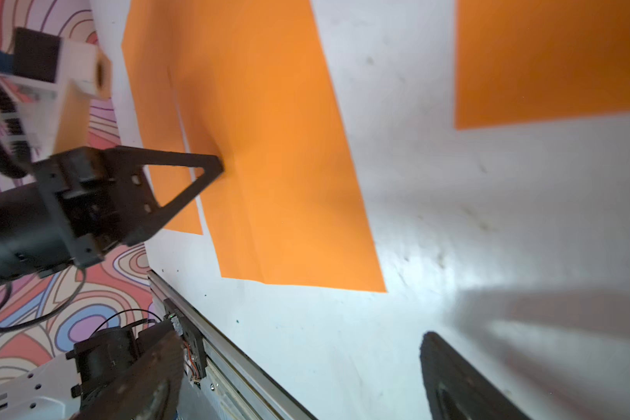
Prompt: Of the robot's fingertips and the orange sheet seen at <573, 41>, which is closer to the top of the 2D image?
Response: The orange sheet seen at <573, 41>.

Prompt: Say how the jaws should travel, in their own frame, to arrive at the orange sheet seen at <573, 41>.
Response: 7.0 centimetres to the right, 9.2 centimetres up, 1.7 centimetres forward.

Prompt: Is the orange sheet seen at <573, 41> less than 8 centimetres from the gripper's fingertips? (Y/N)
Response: N.

